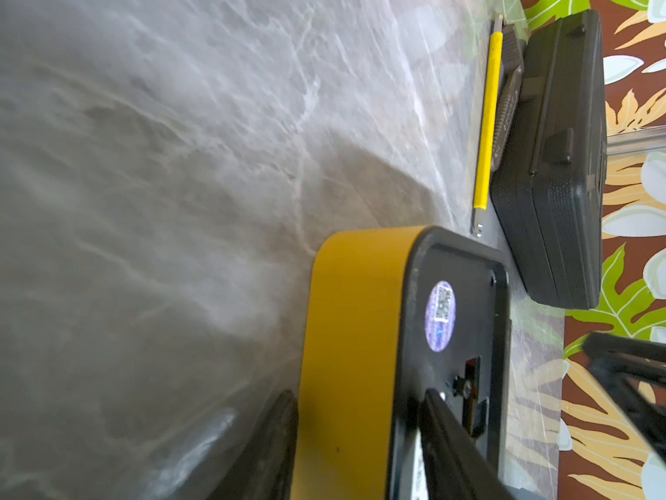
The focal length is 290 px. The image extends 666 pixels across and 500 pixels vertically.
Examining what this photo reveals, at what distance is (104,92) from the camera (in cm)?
6.8

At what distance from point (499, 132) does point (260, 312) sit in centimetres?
23.4

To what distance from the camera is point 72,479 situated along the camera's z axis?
0.219 ft

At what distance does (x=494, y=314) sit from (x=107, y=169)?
15.5cm

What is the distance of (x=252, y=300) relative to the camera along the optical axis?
9.3cm

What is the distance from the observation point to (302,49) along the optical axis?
10.3cm

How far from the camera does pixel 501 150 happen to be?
228 millimetres

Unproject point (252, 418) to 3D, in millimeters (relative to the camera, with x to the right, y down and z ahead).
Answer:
(-25, 49, 94)

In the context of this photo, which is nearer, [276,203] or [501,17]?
[276,203]

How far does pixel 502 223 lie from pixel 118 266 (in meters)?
0.266

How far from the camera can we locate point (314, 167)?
0.108m

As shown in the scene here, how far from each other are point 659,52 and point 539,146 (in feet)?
1.195

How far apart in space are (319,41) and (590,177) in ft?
0.735

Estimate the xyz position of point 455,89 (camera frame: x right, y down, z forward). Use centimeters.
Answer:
(8.2, -10.1, 18.8)

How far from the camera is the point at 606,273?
0.537 metres

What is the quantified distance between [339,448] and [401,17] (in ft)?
0.578

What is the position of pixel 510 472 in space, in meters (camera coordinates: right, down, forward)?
(0.185, 0.217, 0.294)

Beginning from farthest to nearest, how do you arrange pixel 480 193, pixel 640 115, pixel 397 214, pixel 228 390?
pixel 640 115
pixel 480 193
pixel 397 214
pixel 228 390

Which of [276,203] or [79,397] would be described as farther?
[276,203]

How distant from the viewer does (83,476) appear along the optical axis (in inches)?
2.67

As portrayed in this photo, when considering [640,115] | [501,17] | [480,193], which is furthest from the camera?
[640,115]

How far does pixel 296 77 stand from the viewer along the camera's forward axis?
10.2 cm

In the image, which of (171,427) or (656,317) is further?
(656,317)
